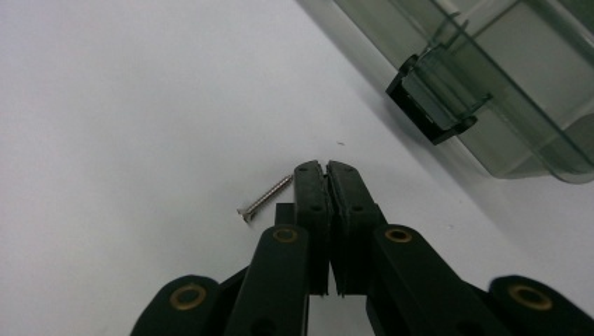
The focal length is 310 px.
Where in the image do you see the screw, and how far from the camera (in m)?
[266, 196], 0.112 m

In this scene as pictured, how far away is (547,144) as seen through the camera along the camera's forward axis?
2.86 inches

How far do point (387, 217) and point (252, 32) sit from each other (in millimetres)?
89

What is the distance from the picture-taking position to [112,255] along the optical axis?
11.4 centimetres

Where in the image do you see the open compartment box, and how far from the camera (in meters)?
(491, 90), 0.075 meters

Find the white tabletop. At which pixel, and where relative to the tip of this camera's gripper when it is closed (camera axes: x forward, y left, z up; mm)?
[140,105], offset (8, 71, 33)

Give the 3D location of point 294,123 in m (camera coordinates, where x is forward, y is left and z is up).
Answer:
(0.116, 0.000, 0.017)

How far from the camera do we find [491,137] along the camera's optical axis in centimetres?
8.9

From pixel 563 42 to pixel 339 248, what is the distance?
118 millimetres

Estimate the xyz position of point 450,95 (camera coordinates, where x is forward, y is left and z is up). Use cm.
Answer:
(8.3, -4.2, 2.0)

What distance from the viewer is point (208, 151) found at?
116 millimetres

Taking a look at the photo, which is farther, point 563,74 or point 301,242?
point 563,74

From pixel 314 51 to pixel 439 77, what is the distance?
52mm

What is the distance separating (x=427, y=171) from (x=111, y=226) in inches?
4.74

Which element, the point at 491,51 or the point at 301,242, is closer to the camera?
the point at 301,242

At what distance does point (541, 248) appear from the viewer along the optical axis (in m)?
0.105

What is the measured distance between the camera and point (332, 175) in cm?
8.9

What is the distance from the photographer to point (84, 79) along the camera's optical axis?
123 millimetres

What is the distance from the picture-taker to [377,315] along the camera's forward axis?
0.070m

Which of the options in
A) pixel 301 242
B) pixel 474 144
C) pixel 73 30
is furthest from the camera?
pixel 73 30
